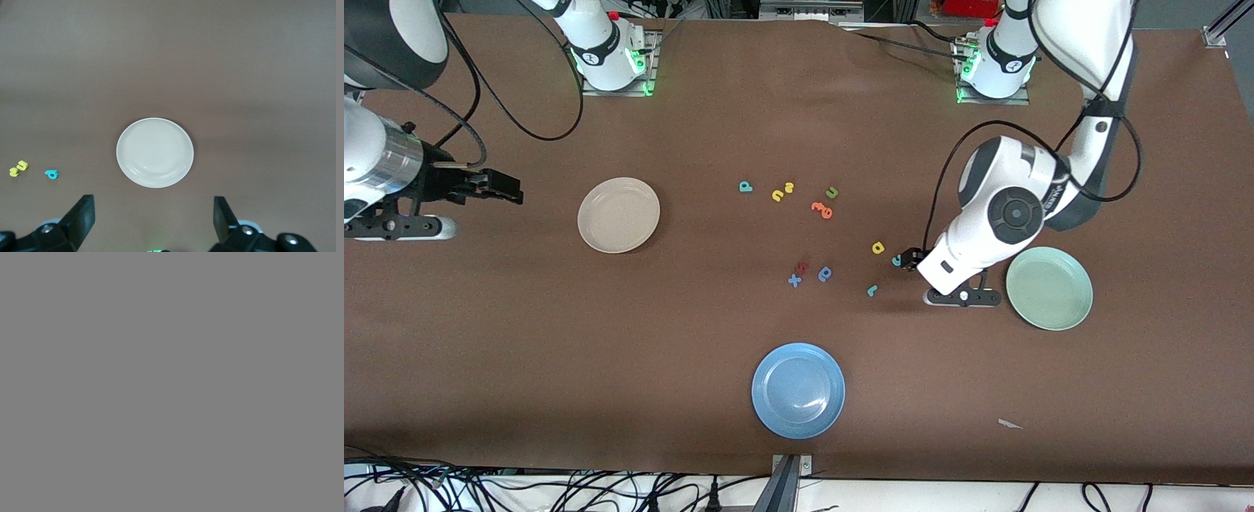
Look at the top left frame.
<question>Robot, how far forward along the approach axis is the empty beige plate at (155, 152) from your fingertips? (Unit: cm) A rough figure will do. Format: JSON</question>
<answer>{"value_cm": 37}</answer>
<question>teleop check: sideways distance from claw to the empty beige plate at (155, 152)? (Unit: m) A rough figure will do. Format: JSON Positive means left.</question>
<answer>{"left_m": 0.02}</answer>
